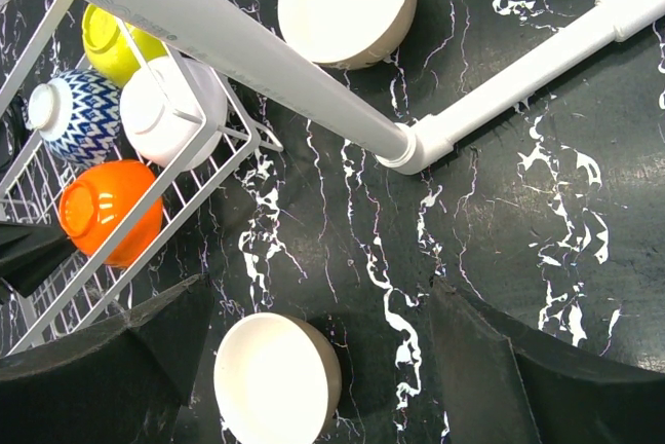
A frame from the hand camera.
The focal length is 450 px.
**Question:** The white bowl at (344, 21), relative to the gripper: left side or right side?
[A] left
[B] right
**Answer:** [B] right

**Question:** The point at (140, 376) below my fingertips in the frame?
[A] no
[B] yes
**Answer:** [B] yes

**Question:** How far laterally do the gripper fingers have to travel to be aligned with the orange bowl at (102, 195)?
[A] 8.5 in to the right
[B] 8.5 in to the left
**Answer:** [B] 8.5 in to the left

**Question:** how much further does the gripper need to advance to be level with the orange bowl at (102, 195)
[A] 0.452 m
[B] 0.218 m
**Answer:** [B] 0.218 m

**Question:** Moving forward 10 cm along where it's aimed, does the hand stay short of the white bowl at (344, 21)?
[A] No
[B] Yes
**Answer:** [B] Yes

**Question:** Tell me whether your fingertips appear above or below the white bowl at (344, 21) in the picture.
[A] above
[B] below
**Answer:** [B] below

